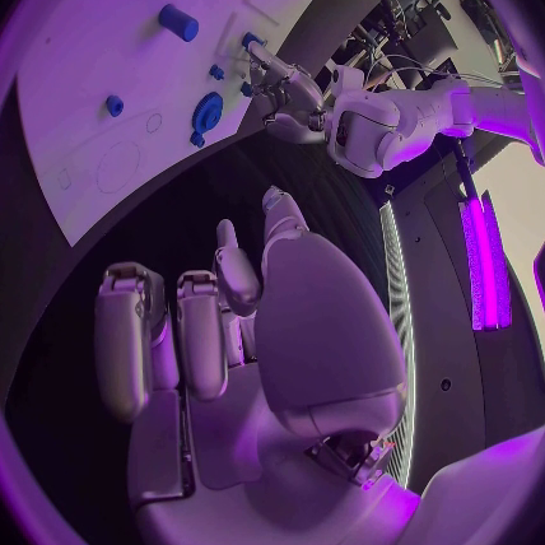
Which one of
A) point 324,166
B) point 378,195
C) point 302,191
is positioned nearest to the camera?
point 302,191

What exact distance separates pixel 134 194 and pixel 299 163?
1047 mm

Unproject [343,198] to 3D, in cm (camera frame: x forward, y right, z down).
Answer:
(145.8, 65.7, -54.9)

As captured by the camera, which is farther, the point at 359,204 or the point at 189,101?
the point at 359,204

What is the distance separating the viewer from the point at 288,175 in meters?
0.897

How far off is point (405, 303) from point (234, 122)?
182.2 centimetres

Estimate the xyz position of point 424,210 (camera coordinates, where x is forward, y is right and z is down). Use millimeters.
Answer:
(1661, 1987, -617)

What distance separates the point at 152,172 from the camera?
21.3 cm

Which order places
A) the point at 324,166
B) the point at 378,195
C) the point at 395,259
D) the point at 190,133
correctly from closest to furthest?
the point at 190,133, the point at 324,166, the point at 395,259, the point at 378,195

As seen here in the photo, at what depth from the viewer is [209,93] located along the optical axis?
19.6 cm

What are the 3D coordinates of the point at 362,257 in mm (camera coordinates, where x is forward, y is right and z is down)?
(1352, 766, -94)

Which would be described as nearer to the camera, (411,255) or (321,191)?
(321,191)

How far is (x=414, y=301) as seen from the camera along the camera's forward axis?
1.315 metres

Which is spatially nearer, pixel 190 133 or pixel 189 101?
pixel 189 101

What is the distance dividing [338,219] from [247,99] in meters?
1.088

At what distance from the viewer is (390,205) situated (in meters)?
2.384

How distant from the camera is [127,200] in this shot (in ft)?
0.727

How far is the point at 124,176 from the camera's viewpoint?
0.163 metres

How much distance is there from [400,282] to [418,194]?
1305 mm

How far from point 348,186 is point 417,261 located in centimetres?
102.3

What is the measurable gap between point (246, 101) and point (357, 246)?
1.296m

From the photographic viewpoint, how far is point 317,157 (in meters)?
1.360

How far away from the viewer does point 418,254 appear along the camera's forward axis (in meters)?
1.509
